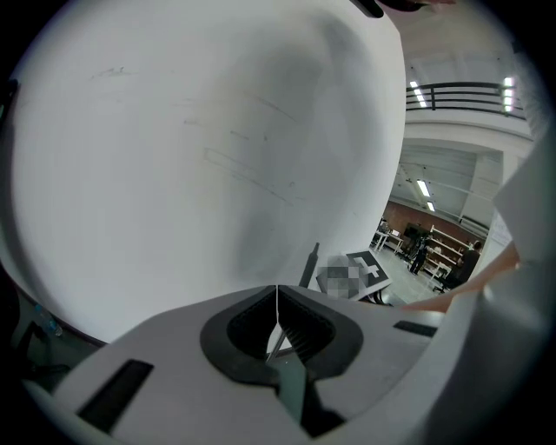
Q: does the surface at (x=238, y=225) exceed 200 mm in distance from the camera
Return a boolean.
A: True
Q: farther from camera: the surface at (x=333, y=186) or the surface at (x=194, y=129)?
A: The surface at (x=333, y=186).
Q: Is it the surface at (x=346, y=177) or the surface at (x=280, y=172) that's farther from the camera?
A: The surface at (x=346, y=177).
